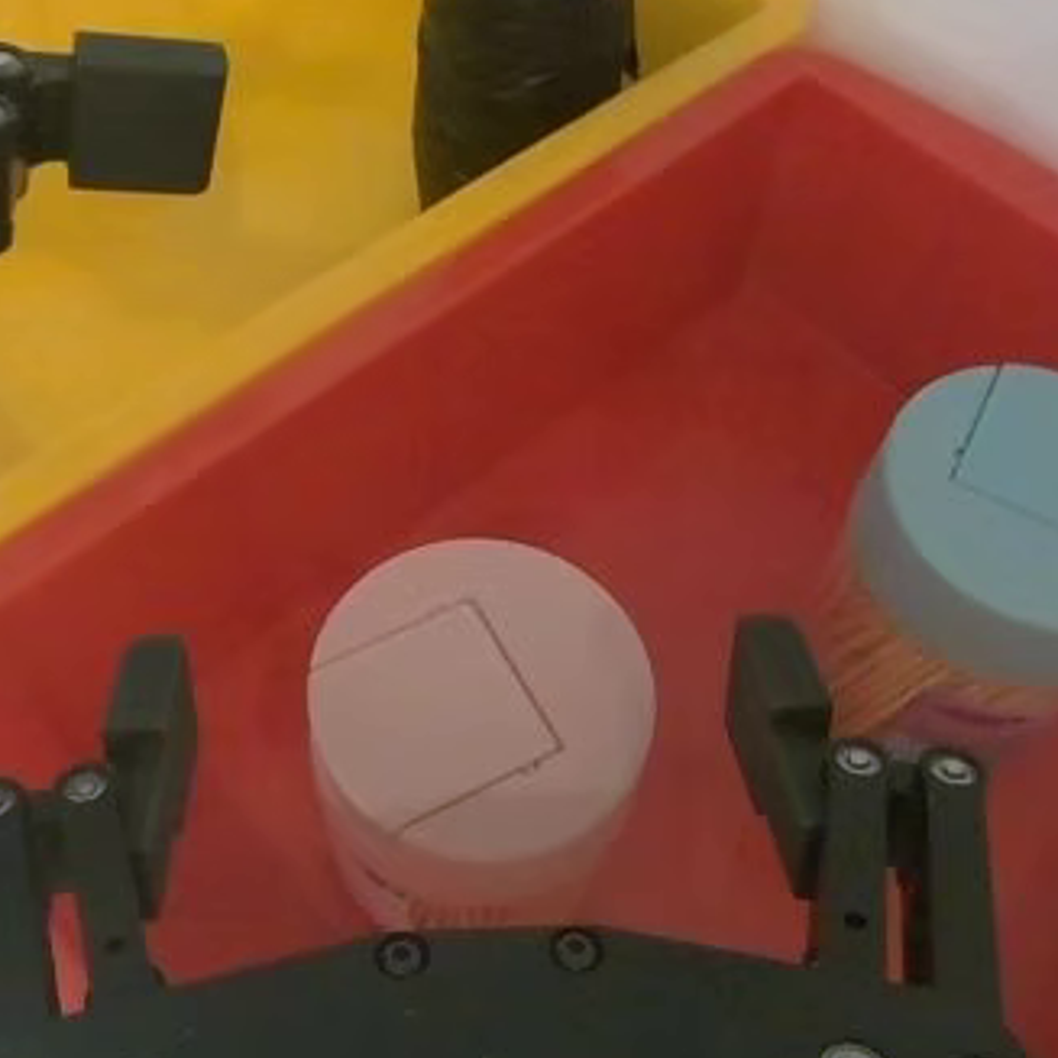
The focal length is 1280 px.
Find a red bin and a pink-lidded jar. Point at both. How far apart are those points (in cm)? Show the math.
Red bin: at (21, 626), depth ≈ 21.1 cm
Pink-lidded jar: at (477, 723), depth ≈ 17.7 cm
Offset across the image ≈ 7.5 cm
Depth offset = 21.1 - 17.7 = 3.4 cm
Distance = sqrt(offset across the image^2 + depth offset^2) = sqrt(7.5^2 + 3.4^2) = 8.2 cm
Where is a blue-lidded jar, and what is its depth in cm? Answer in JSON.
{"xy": [1027, 541], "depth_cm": 19.2}
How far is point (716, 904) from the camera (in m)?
0.240
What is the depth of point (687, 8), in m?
0.306
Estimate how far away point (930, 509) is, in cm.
19.6
